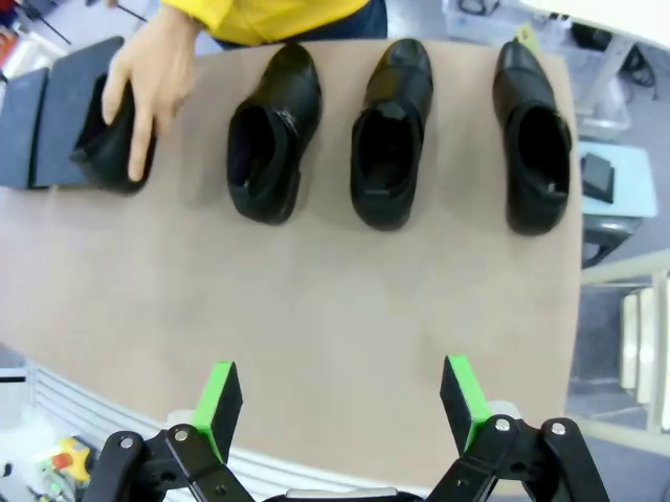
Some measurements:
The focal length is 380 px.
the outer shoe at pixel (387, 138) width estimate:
2.9 inches.
